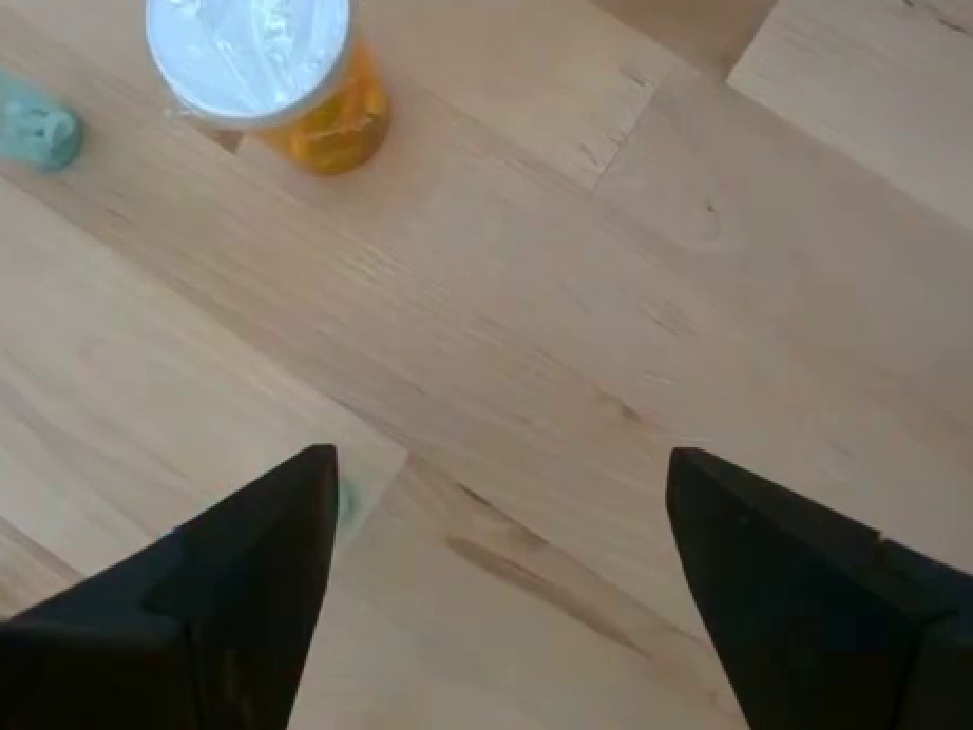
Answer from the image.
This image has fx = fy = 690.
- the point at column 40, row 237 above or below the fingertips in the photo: above
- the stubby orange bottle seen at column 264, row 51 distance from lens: 0.142 metres
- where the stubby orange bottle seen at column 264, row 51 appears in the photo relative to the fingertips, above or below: above
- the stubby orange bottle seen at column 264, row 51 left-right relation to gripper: left
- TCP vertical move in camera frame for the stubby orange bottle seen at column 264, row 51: up
